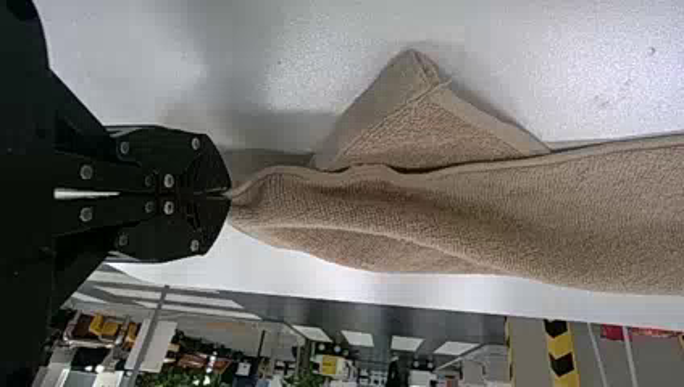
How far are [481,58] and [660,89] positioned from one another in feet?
0.251

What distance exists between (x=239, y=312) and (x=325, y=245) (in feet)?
19.564

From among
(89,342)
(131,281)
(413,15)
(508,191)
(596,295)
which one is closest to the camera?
(413,15)

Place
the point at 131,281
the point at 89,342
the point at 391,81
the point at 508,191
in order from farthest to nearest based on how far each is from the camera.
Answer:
1. the point at 89,342
2. the point at 131,281
3. the point at 508,191
4. the point at 391,81

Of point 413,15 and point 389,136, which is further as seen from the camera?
point 389,136

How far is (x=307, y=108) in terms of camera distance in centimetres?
17.9

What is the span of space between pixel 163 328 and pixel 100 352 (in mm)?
3263

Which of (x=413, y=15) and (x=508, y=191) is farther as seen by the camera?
(x=508, y=191)

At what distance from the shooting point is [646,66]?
0.136 m

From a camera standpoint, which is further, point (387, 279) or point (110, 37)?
point (387, 279)

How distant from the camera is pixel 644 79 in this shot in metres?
0.141

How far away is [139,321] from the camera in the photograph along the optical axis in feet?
24.152

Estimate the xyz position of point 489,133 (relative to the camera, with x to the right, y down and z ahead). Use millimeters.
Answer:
(69, -28, 169)

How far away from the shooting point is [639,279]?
0.221m

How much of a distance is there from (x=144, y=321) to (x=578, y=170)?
8.333 metres

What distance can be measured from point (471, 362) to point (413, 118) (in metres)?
8.685

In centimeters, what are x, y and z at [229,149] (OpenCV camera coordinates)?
(-7.3, -2.7, 21.8)

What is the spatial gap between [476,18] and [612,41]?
51 mm

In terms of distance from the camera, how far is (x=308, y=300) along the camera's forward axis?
439.6 cm

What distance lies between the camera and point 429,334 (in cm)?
569.2

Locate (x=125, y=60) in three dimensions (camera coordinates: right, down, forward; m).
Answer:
(-0.104, -0.062, 0.163)

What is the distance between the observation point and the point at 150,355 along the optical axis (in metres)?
6.388

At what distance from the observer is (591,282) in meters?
0.223
